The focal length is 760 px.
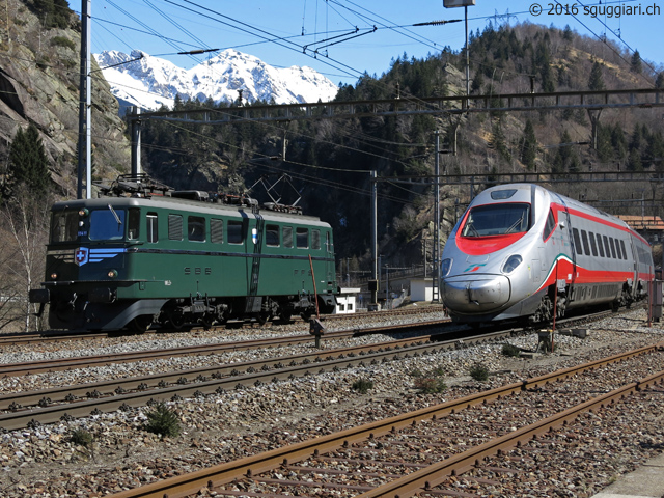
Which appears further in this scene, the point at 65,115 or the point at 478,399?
the point at 65,115

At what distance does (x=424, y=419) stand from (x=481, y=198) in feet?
40.1

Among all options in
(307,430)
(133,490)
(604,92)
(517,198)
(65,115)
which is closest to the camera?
(133,490)

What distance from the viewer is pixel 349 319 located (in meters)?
27.7

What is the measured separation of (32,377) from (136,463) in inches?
228

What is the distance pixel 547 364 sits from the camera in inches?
601

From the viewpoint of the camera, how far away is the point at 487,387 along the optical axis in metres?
12.2

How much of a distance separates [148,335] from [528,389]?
1141 cm

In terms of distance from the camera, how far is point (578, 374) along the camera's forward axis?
13.6m

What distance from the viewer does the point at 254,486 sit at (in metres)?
6.73

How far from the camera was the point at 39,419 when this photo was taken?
8.81m

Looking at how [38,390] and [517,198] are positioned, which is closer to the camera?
[38,390]

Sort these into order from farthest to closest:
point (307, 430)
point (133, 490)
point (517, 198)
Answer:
point (517, 198) > point (307, 430) > point (133, 490)

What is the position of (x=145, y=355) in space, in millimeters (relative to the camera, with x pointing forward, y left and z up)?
(15320, 3747, -2140)

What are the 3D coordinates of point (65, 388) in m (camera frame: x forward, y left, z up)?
(10.59, 3.70, -1.94)

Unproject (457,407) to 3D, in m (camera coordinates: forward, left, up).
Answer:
(10.18, -1.67, -2.12)

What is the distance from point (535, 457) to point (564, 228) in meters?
14.5

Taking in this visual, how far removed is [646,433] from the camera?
29.6ft

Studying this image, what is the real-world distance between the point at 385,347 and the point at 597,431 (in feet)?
27.7

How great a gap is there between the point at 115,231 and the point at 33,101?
60883mm

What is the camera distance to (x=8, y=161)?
65.9 m

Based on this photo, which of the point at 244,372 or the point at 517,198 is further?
the point at 517,198

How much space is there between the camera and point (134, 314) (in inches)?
754
